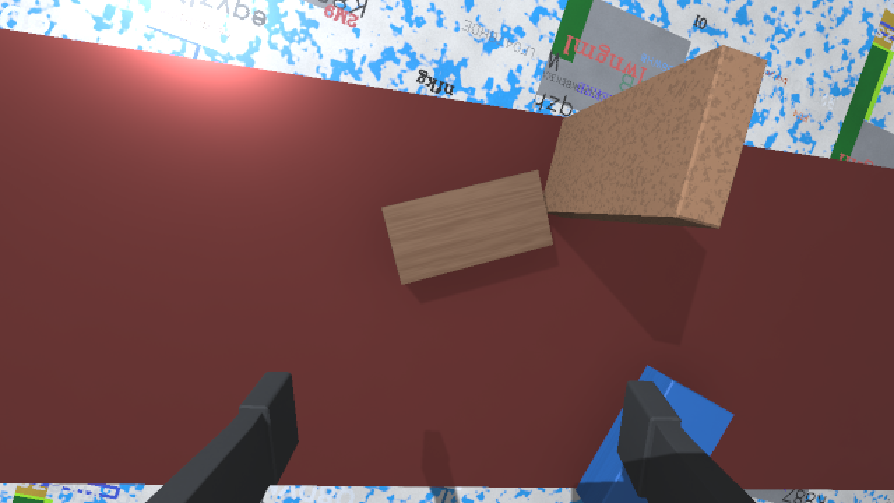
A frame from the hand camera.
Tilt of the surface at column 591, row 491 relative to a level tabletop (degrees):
90 deg
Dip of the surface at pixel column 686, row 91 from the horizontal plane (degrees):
90 deg
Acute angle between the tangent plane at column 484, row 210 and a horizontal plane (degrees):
0 deg
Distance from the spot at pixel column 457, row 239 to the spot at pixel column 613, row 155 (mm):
85 mm
